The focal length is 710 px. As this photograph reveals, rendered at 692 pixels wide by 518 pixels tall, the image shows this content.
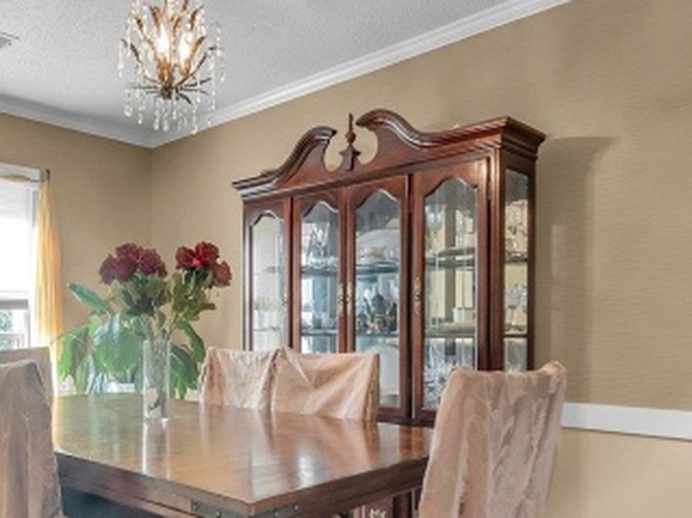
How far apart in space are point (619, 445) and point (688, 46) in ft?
4.84

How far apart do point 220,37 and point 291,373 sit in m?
1.71

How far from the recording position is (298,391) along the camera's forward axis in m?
2.54

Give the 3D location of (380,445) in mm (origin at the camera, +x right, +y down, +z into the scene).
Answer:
(76, 486, 1865)

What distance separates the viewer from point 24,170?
4.09 metres

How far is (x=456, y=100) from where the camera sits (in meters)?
3.62

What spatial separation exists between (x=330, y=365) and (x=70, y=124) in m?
2.82

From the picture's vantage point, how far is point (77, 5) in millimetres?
3017

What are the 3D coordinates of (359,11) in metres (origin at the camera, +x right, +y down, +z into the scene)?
(0.00, -1.05, 3.39)

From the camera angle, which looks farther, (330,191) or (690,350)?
(330,191)

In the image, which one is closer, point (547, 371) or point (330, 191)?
point (547, 371)

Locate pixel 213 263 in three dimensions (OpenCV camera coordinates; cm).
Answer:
(-41, 2, 215)

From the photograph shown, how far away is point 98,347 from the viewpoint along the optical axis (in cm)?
362

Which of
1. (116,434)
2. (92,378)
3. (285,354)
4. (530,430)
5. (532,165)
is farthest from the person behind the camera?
(92,378)

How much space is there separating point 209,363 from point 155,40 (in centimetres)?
125

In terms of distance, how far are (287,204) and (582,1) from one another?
1.44 metres

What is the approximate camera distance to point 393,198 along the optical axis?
10.9 feet

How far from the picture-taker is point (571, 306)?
10.4 ft

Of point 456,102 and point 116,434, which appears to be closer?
point 116,434

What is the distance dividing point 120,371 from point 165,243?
1407mm

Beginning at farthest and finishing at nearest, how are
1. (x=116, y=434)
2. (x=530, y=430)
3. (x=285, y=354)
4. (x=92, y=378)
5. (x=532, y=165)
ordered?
(x=92, y=378) > (x=532, y=165) > (x=285, y=354) > (x=116, y=434) > (x=530, y=430)

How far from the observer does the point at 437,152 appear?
319cm

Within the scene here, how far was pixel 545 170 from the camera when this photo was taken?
332cm
